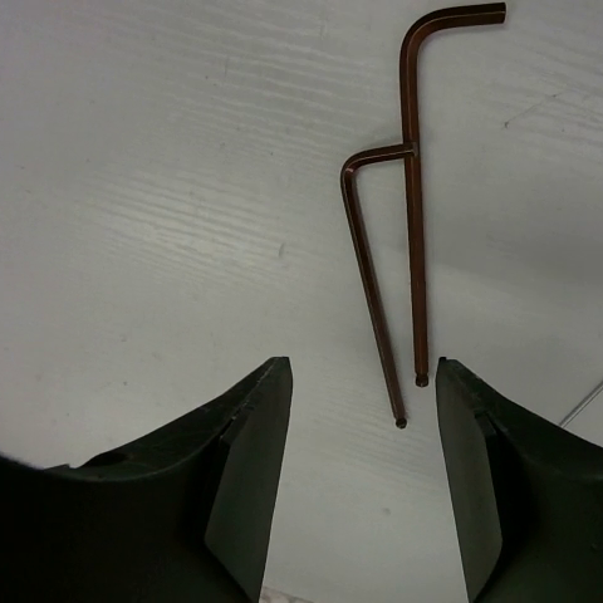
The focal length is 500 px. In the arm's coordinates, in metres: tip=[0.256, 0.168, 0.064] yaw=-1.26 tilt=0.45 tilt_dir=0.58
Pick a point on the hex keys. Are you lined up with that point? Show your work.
Hex keys: pixel (415, 226)
Where the gripper would land: (381, 293)
Gap right in the image ≈ 0.012 m
Gap up in the image ≈ 0.029 m
Image right, in the arm's axes = (cos(yaw), sin(yaw)) = (cos(-1.26), sin(-1.26)) = (0.306, -0.952)
Image up, in the arm's axes = (-sin(yaw), cos(yaw)) = (0.952, 0.306)
Move = gap right * image right + gap up * image up = 0.012 * (0.306, -0.952) + 0.029 * (0.952, 0.306) = (0.031, -0.003) m
Goal = tip + move = (0.256, 0.168) + (0.031, -0.003) = (0.287, 0.165) m
Distance to move = sqrt(0.031^2 + (-0.003)^2) = 0.031 m
Lined up (within 0.02 m)? 0.031 >= 0.02, so no
